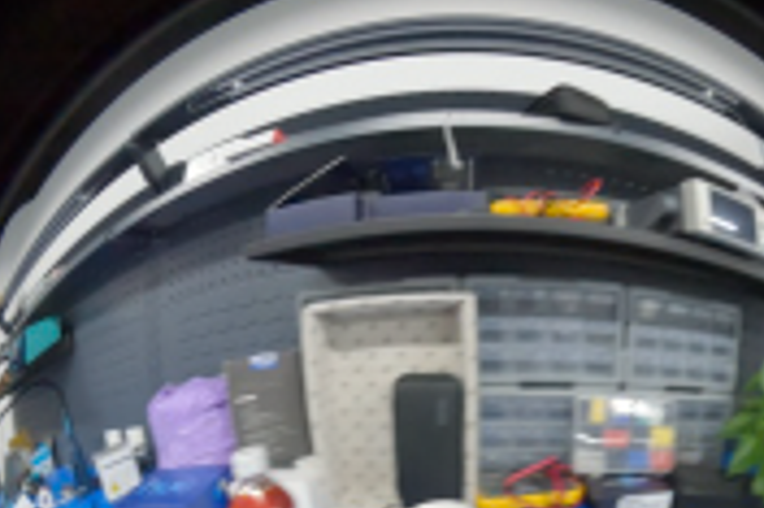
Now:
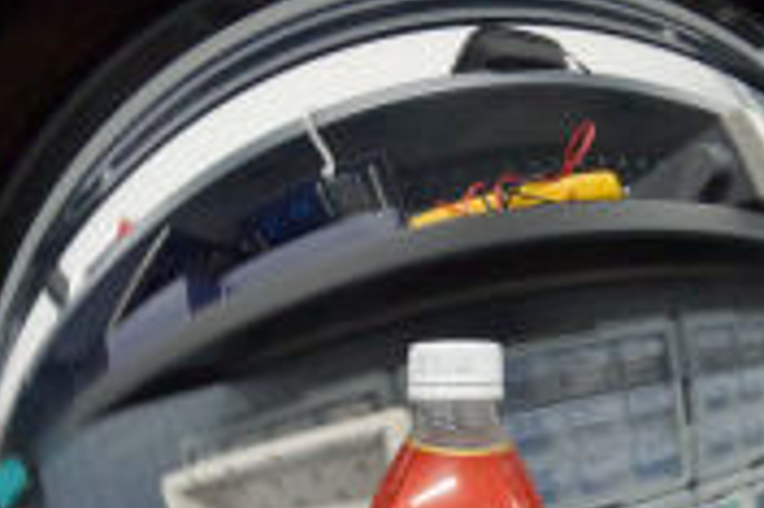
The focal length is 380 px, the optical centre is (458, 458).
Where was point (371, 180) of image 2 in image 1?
[468, 169]
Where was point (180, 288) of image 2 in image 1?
[348, 199]
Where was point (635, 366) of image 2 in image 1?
[596, 307]
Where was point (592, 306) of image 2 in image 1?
[582, 271]
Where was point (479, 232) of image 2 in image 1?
[531, 223]
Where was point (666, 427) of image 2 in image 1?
[608, 346]
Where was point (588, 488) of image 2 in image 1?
[555, 368]
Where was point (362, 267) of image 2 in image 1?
[477, 224]
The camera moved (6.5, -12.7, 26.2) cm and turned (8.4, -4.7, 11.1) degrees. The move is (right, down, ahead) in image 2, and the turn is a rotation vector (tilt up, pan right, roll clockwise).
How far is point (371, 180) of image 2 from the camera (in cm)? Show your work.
In image 1: (468, 169)
Lens distortion: too large to triangulate
Estimated depth ≈ 31.9 cm
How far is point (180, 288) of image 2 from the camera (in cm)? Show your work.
In image 1: (348, 199)
Lens distortion: too large to triangulate
Estimated depth ≈ 24.4 cm
